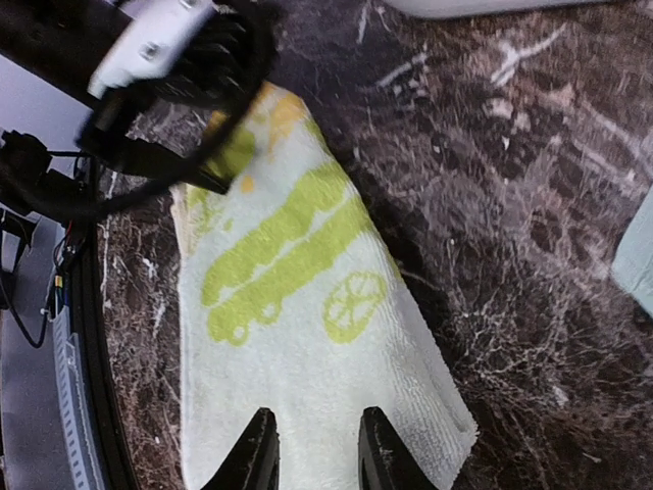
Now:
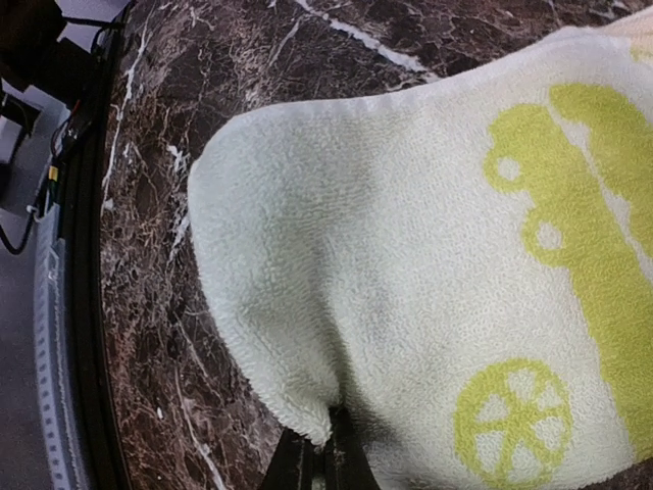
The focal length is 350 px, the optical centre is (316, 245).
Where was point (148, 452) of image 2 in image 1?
[152, 471]
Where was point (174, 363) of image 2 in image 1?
[163, 404]
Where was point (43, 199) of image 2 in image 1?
[53, 302]
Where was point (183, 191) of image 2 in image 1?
[156, 290]
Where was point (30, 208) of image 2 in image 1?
[43, 311]
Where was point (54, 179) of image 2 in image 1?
[60, 285]
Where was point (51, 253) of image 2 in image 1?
[67, 345]
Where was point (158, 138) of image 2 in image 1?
[136, 253]
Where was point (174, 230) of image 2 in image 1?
[154, 318]
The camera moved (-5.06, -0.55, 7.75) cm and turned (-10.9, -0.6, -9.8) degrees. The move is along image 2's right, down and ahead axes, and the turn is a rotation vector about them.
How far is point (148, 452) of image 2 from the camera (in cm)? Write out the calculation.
Match in image 1: (152, 471)
Lens distortion: too large to triangulate
Depth by eye ≈ 13.7 cm
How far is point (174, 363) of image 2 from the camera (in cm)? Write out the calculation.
Match in image 1: (163, 404)
Lens distortion: too large to triangulate
Depth by eye ≈ 14.1 cm
